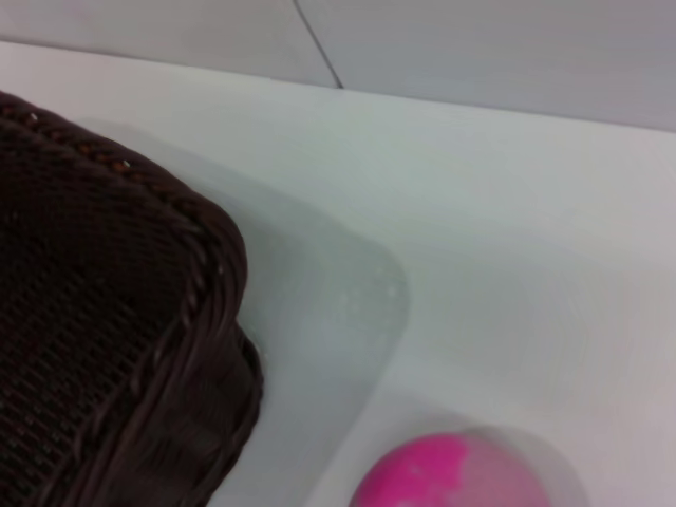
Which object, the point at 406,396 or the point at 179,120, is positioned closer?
the point at 406,396

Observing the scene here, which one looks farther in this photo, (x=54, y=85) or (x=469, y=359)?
(x=54, y=85)

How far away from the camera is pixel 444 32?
1.018 ft

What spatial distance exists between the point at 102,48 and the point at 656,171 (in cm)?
37.3

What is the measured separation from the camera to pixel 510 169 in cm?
33.4

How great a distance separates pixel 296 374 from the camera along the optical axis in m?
0.326

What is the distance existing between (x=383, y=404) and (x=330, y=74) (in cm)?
18.5

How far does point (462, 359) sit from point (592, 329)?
2.33 inches

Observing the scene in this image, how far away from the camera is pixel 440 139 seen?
35.6 cm

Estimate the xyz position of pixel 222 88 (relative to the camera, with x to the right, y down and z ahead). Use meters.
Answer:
(-0.081, -0.110, 0.423)

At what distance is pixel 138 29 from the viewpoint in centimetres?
41.8

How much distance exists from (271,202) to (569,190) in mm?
164

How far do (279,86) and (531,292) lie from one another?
206 millimetres

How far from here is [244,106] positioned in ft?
1.352

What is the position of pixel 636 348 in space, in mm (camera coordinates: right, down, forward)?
(126, 40, 279)

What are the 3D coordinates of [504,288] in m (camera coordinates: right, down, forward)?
(0.077, 0.016, 0.309)

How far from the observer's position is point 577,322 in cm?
29.1

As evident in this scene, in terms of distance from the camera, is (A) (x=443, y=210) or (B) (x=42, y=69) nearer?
(A) (x=443, y=210)

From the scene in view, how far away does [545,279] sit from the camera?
1.000 ft

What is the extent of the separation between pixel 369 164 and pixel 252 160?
0.249 ft

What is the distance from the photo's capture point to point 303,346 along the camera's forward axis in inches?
13.05
